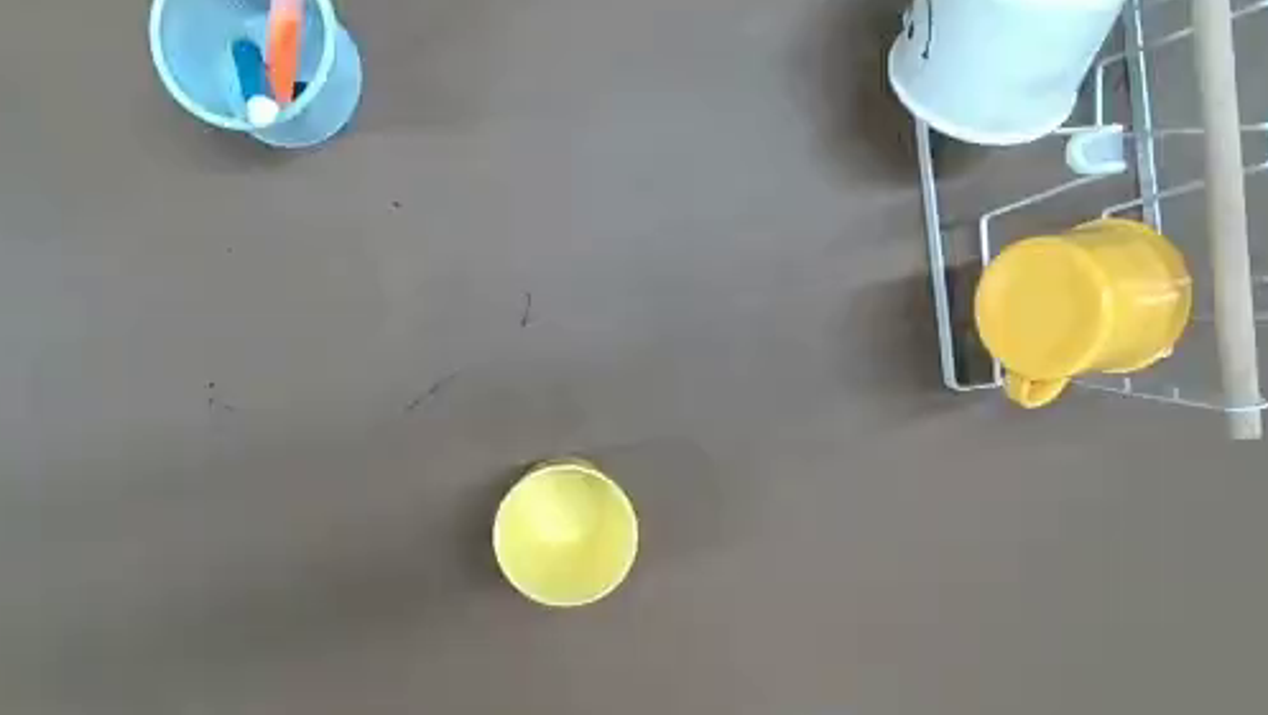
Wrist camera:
If this photo were mirrored by mistake, on which side of the yellow IKEA cup at column 1090, row 300 would the small pale-blue tapered plastic cup at column 210, row 1 appear, left or right?
Right.
Sorting by position in the frame with the lowest in the image listed first, which of the yellow IKEA cup at column 1090, row 300 or the small pale-blue tapered plastic cup at column 210, row 1 comes first?
The yellow IKEA cup.
Which is nearer to bumping into the bottom border of the picture: the yellow IKEA cup at column 1090, row 300 or the small pale-blue tapered plastic cup at column 210, row 1?
The yellow IKEA cup.
If the robot visits the yellow IKEA cup at column 1090, row 300 first and then the small pale-blue tapered plastic cup at column 210, row 1, which way does it travel between them, left or right?
Left.
